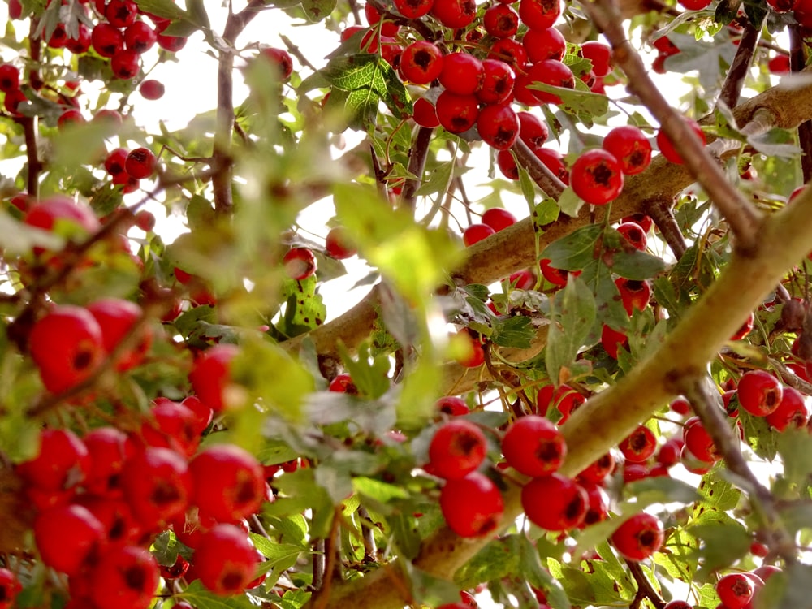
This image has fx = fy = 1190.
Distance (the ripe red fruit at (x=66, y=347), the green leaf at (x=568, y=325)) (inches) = 3.8
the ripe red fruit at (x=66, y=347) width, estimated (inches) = 0.4
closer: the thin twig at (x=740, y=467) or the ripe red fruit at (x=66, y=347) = ripe red fruit
